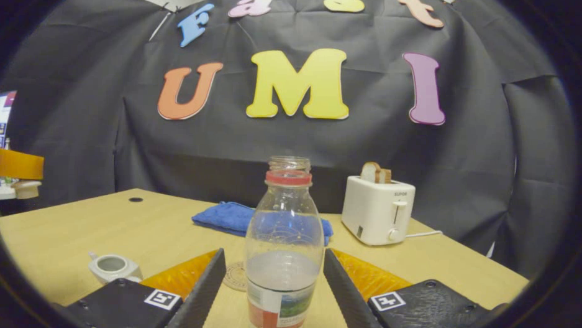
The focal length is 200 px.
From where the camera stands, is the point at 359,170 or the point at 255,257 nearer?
the point at 255,257

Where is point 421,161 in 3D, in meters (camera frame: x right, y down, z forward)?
(0.452, -0.010, 0.578)

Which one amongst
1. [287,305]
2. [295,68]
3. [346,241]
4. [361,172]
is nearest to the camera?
[287,305]

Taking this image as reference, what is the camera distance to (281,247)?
121mm

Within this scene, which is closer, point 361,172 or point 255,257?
point 255,257

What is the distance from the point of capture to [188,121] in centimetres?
75.5

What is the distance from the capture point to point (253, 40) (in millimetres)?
704

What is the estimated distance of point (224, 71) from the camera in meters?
0.74

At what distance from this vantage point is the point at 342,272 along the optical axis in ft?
0.35

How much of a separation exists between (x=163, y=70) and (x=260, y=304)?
1.20 m

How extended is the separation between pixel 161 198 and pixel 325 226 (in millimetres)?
604

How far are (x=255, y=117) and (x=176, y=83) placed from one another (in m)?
0.50

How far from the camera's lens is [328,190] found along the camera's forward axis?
2.211 feet

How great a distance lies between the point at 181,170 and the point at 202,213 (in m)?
0.39

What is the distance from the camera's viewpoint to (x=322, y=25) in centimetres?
64.0

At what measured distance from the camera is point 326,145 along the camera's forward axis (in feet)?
2.13

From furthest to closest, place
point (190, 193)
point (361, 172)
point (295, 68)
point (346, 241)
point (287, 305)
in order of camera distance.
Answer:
point (190, 193)
point (295, 68)
point (361, 172)
point (346, 241)
point (287, 305)

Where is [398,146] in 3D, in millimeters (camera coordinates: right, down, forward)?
(361, -66, 594)

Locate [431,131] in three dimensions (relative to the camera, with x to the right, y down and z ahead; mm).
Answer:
(484, -127, 547)

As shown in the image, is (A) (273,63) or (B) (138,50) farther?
(B) (138,50)

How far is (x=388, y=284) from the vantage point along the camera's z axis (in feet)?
0.28

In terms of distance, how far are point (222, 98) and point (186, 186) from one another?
0.45m

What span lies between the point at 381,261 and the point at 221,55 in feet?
3.39
